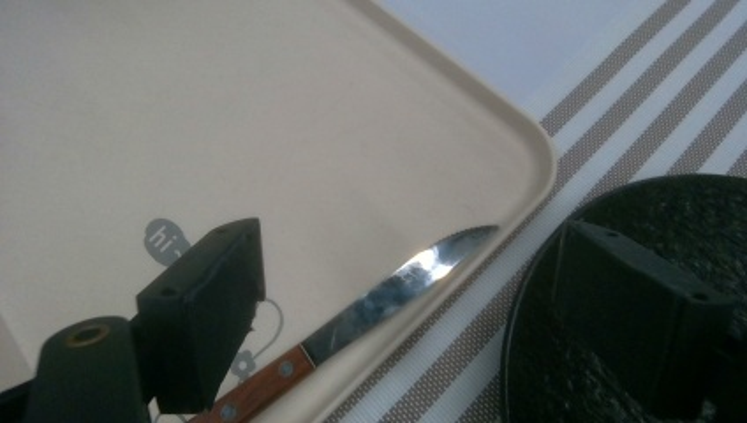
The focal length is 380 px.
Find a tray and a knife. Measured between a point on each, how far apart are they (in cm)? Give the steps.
Tray: pixel (198, 115), depth ≈ 21.9 cm
Knife: pixel (434, 261), depth ≈ 18.3 cm
Offset across the image ≈ 15.2 cm
Depth offset = 21.9 - 18.3 = 3.6 cm
Straight-line distance = √(offset across the image² + depth offset²) = √(15.2² + 3.6²) = 15.6 cm
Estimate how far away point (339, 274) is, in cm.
18.4
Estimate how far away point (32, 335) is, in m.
0.174
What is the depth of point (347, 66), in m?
0.233
